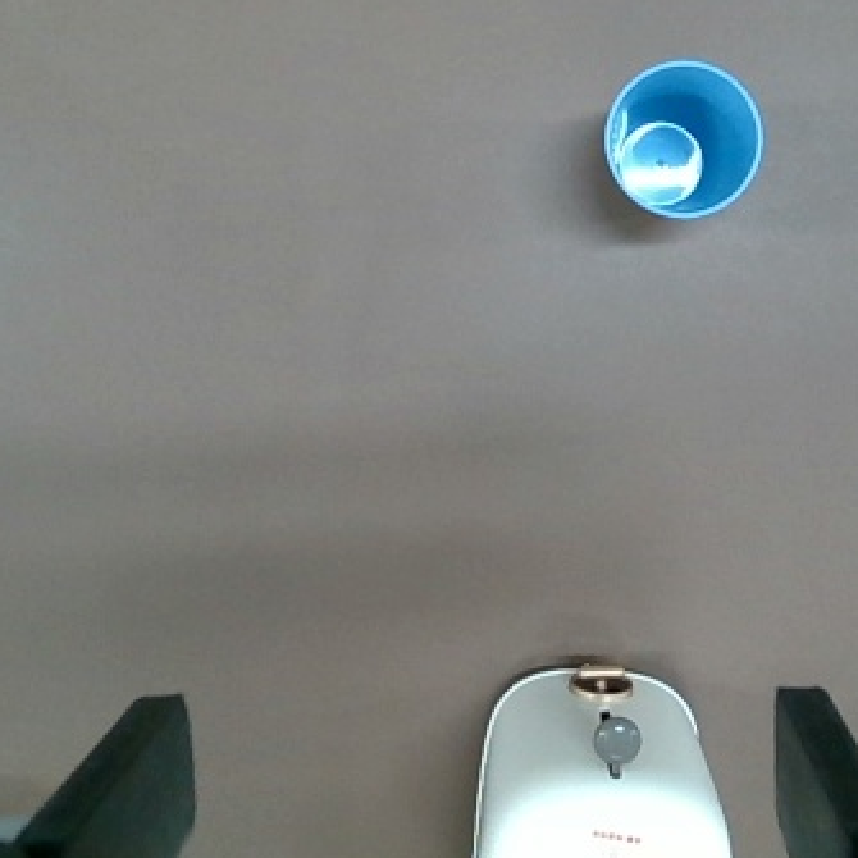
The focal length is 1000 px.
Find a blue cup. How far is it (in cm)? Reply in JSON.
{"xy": [682, 126], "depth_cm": 60.9}
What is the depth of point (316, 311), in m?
0.63
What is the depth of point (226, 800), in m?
0.65
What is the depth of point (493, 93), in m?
0.62
